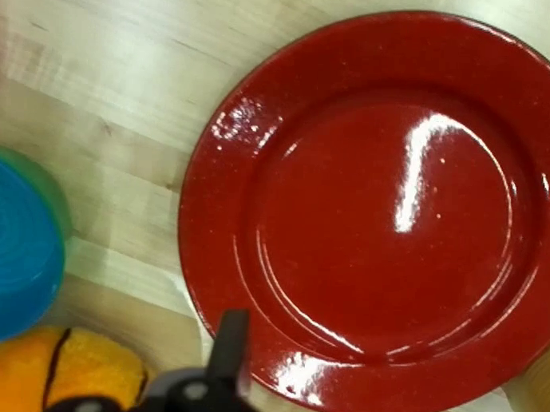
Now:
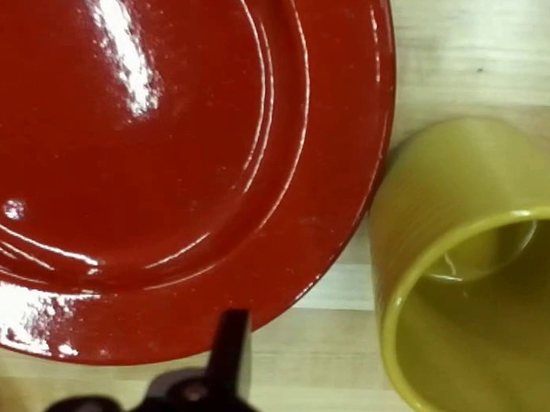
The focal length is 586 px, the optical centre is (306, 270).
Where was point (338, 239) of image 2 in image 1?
[506, 375]
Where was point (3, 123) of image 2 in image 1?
[331, 236]
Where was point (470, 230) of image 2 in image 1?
out of view
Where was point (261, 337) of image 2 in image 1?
out of view
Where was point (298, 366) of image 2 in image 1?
out of view
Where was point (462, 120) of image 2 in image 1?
out of view
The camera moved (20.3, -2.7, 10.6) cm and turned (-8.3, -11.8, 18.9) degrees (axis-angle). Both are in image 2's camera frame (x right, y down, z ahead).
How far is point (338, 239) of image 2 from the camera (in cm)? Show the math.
Same point in image 1: (506, 375)
Lens distortion: small
Without the rotation = (506, 375) rotated by (8.3, 11.8, -18.9) degrees = (661, 199)
Disparity in x = 661 - 338 = 323 px
Pixels from centre = 661 - 306 = 355 px
Depth = (focal length * move right - pixels from centre * move ahead) / disparity = (586 * 20.3 - 355 * 10.6) / 323 = (11895.8 - 3763) / 323 = 8132.8 / 323 = 25.2 cm
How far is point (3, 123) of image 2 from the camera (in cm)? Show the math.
Same point in image 1: (331, 236)
Lens distortion: small
Without the rotation = (331, 236) rotated by (8.3, 11.8, -18.9) degrees = (427, 121)
Disparity in x = 427 - 3 = 424 px
Pixels from centre = 427 - 306 = 121 px
Depth = (focal length * move right - pixels from centre * move ahead) / disparity = (586 * 20.3 - 121 * 10.6) / 424 = (11895.8 - 1282.6) / 424 = 10613.2 / 424 = 25.0 cm
